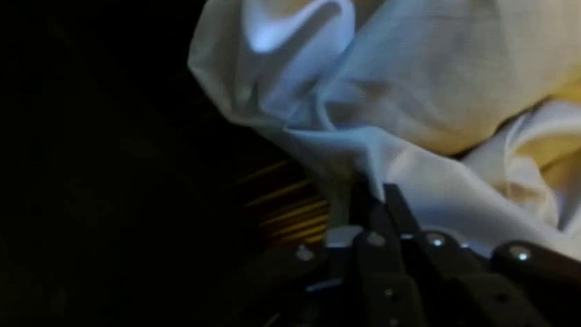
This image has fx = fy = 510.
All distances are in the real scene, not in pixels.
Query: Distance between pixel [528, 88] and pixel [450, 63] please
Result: approx. 27 millimeters
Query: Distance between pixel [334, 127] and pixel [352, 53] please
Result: approx. 26 millimeters
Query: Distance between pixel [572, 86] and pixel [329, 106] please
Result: approx. 82 millimeters
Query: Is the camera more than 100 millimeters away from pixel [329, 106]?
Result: yep
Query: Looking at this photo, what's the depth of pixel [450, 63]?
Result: approx. 166 millimeters
